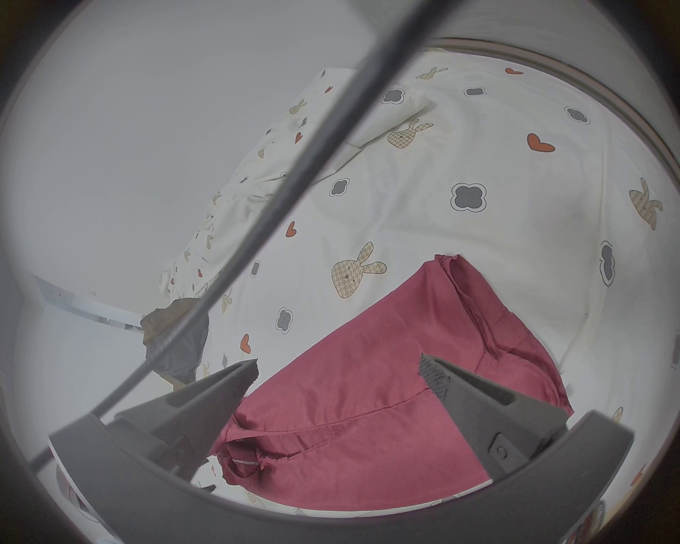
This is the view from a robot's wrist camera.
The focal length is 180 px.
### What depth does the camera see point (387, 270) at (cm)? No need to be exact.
22

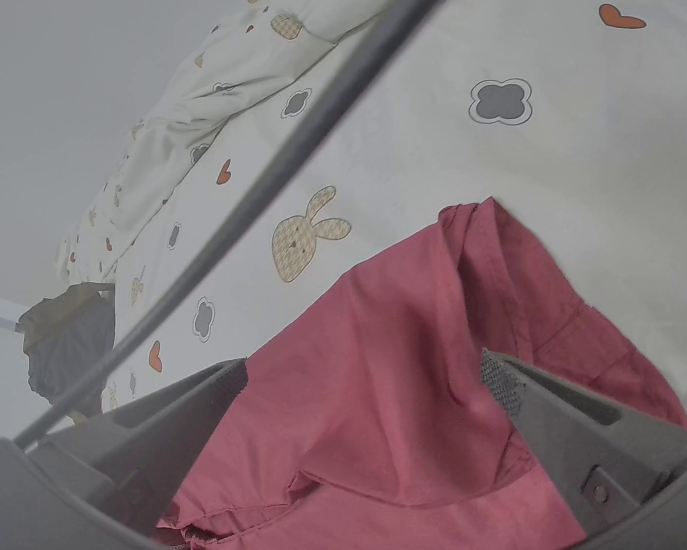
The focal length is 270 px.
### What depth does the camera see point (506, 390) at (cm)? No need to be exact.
7

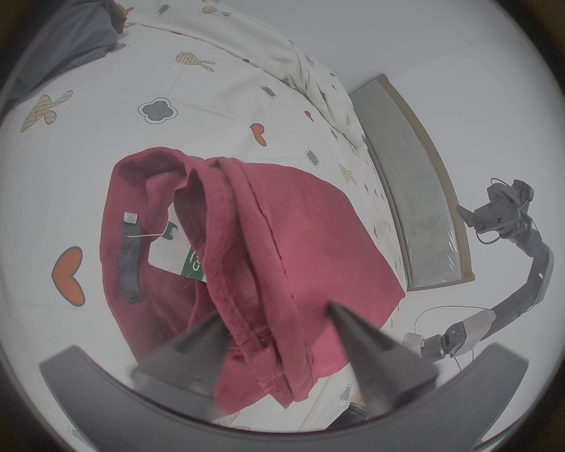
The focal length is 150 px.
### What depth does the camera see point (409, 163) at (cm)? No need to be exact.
70

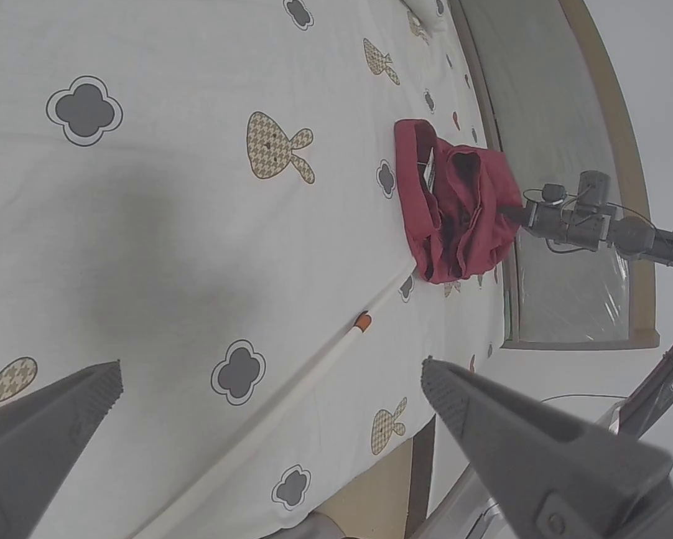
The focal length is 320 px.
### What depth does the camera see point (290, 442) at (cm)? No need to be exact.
28

